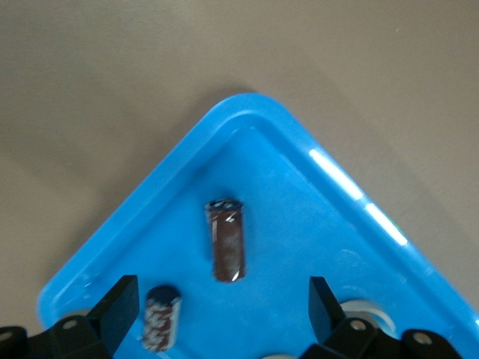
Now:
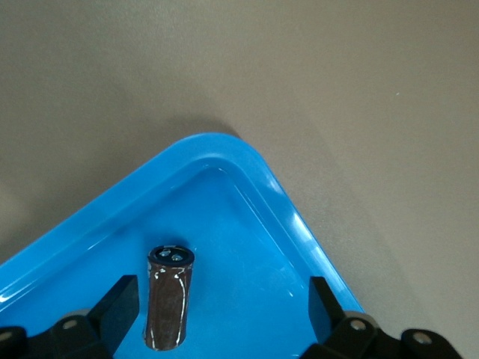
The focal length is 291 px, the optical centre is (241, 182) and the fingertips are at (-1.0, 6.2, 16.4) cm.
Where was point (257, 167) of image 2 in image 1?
[283, 117]
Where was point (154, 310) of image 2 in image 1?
[218, 249]
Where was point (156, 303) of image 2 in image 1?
[219, 243]
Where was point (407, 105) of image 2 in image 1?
[408, 38]
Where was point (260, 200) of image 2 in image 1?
[291, 145]
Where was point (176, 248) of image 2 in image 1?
[226, 200]
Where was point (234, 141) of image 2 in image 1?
[259, 97]
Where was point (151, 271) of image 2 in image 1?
[210, 218]
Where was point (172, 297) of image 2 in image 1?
[230, 237]
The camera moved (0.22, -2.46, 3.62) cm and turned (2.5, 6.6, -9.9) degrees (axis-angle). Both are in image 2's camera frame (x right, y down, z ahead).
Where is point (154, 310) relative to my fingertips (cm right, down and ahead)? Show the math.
In image 1: (218, 249)
Lens distortion: small
With the camera's turn undone = (218, 249) rotated by (-2.5, -6.6, 9.9) degrees = (171, 256)
Shift in y = 256 - 310 = -54 px
Pixels from centre = 256 - 182 = 74 px
Depth = (focal length * move down - pixels from centre * move ahead) / shift = (291 * (-2.46) - 74 * 3.62) / (-54) = (-715.86 - 267.88) / (-54) = -983.74 / (-54) = 18.2 cm
Right of the camera = (x - centre x) * depth / focal length = (154 - 241) * 18.2 / 291 = -5.4 cm
Down from the camera = (y - centre y) * depth / focal length = (310 - 182) * 18.2 / 291 = 8.0 cm
From the fingertips = (right, down, depth) - fingertips = (-5.4, 8.0, 18.2) - (-1.0, 6.2, 16.4) = (-4.4, 1.8, 1.8) cm
Between the fingers? no
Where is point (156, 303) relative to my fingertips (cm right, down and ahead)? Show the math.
In image 1: (219, 243)
Lens distortion: small
With the camera's turn undone = (219, 243) rotated by (-2.5, -6.6, 9.9) degrees = (173, 250)
Shift in y = 250 - 303 = -53 px
Pixels from centre = 250 - 182 = 68 px
Depth = (focal length * move down - pixels from centre * move ahead) / shift = (291 * (-2.46) - 68 * 3.62) / (-53) = (-715.86 - 246.16) / (-53) = -962.02 / (-53) = 18.2 cm
Right of the camera = (x - centre x) * depth / focal length = (156 - 241) * 18.2 / 291 = -5.3 cm
Down from the camera = (y - centre y) * depth / focal length = (303 - 182) * 18.2 / 291 = 7.6 cm
From the fingertips = (right, down, depth) - fingertips = (-5.3, 7.6, 18.2) - (-1.0, 6.2, 16.4) = (-4.3, 1.4, 1.8) cm
Between the fingers? no
